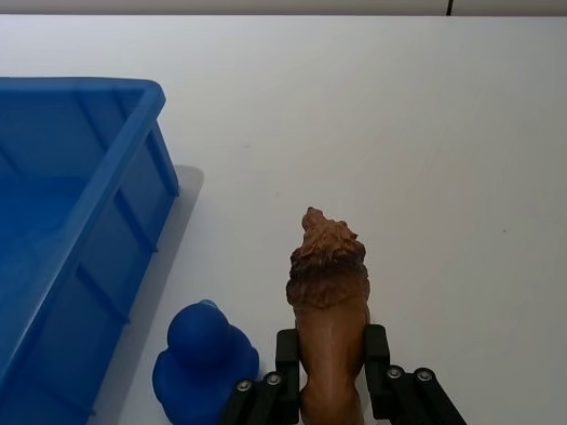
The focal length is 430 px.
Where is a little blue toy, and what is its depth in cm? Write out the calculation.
Location: (208, 356)
Opposite edges: (163, 407), (233, 326)
Size in pixels = sqrt((233 - 163)^2 + (407 - 326)^2) = 107 px
Actual size ≈ 4.5 cm
Depth = focal length * actual size / size in pixels = 430 * 4.5 / 107 = 18.1 cm
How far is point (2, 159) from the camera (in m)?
0.28
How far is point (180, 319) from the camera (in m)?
0.18
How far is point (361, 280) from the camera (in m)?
0.17
